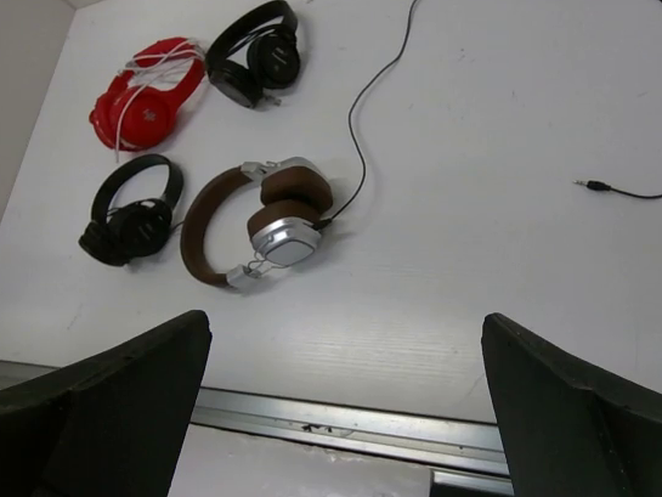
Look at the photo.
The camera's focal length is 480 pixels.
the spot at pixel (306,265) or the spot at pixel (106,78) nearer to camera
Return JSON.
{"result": "spot at pixel (306,265)"}
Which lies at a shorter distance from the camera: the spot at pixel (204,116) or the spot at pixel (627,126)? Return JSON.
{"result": "spot at pixel (627,126)"}
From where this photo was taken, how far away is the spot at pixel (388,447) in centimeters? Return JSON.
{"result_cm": 44.5}
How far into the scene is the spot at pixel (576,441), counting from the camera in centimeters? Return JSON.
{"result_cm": 7.9}
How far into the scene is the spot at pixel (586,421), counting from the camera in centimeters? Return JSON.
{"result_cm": 7.6}
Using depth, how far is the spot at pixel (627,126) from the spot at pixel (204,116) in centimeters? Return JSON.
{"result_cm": 55.2}
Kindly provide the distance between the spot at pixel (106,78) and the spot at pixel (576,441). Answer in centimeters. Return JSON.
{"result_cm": 96.8}
